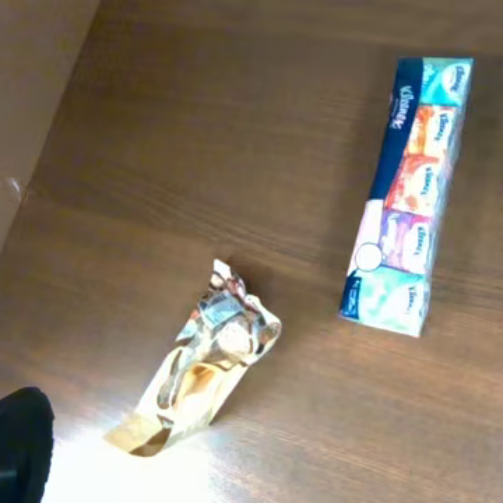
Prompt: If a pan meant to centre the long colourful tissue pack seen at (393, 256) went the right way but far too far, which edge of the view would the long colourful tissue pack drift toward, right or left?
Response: left

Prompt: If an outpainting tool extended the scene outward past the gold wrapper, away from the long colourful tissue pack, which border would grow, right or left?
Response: left

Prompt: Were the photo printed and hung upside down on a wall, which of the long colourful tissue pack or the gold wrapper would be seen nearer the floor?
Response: the long colourful tissue pack

